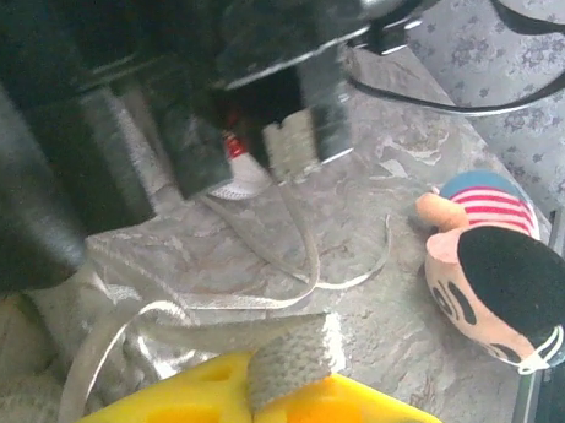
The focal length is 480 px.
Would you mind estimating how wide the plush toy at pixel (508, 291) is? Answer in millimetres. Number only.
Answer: 84
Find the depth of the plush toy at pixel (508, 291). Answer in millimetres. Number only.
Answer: 320
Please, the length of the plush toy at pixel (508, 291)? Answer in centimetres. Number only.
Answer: 16
